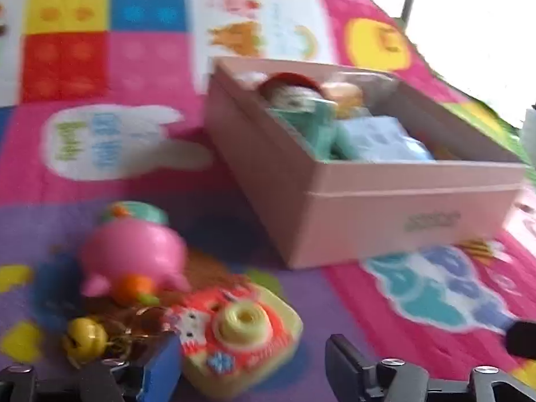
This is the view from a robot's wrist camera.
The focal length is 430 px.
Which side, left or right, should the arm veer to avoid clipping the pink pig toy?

right

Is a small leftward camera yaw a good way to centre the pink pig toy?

yes

